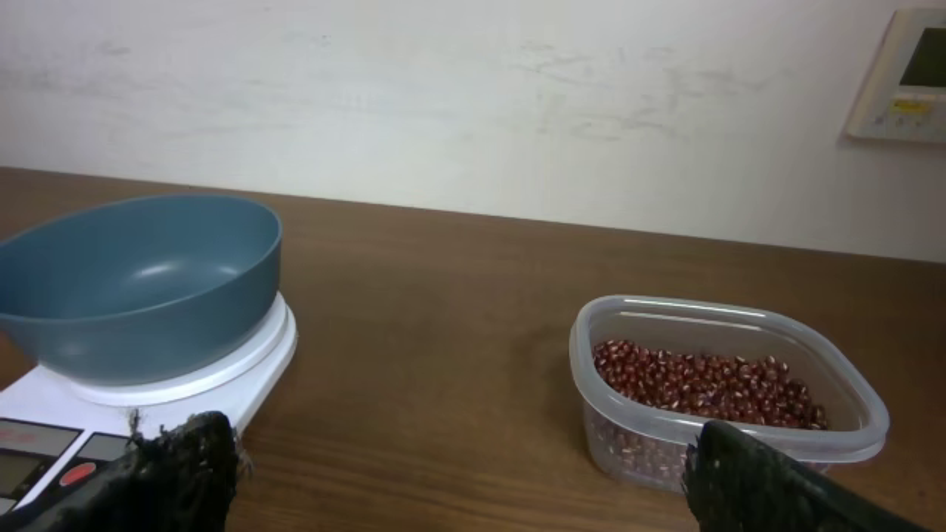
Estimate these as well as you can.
The gap from the gripper tips to the scale seen at (64, 415) is around 30.8cm.
